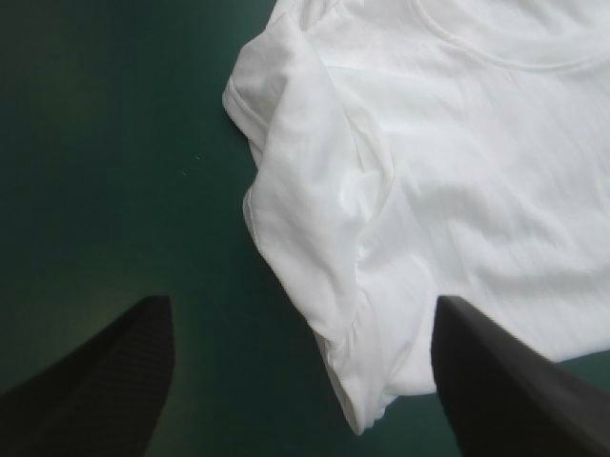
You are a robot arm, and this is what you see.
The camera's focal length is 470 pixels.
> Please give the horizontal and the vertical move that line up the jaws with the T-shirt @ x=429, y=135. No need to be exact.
3 inches right and 0 inches up
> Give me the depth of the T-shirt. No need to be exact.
12 inches
